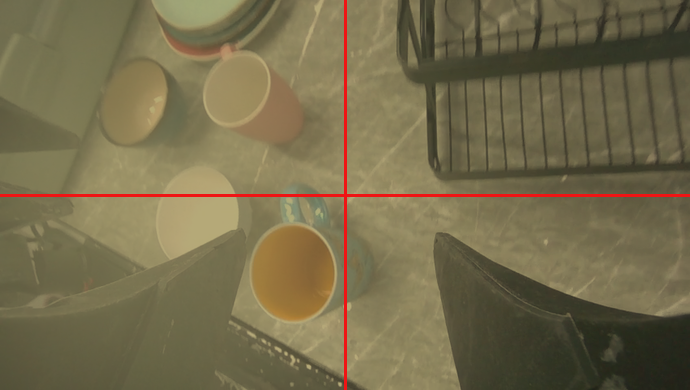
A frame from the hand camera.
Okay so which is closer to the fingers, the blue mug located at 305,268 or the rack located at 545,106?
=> The blue mug.
